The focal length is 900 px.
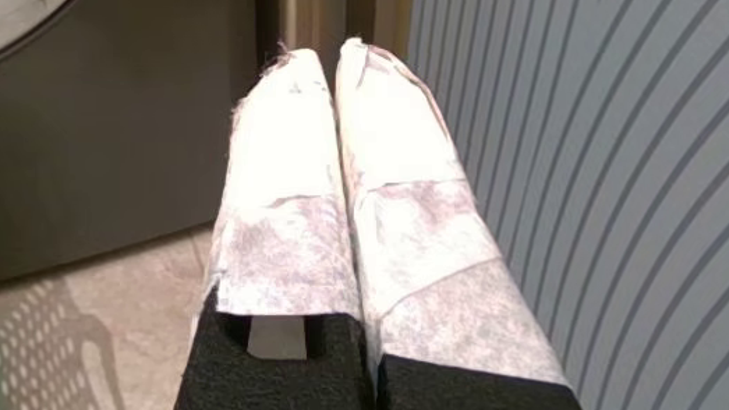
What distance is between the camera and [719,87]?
0.253 m

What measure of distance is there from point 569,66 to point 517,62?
1.31 inches

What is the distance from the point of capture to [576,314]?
35.9 centimetres

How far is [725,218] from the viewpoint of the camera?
0.269 m

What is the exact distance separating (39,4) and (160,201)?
0.292 meters

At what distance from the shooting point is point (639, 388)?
0.340 m

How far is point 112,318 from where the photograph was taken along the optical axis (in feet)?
2.990

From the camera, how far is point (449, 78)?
401 millimetres

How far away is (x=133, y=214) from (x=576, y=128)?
0.690m

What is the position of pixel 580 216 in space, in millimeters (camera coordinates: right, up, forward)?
(75, -3, 334)

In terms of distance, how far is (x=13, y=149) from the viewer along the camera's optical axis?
0.803 meters

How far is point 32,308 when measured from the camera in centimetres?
91.4

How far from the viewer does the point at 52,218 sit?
88.9 centimetres

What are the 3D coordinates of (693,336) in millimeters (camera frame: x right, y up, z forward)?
(101, -40, 301)

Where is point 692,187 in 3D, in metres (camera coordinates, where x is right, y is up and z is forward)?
(0.094, 0.006, 0.276)
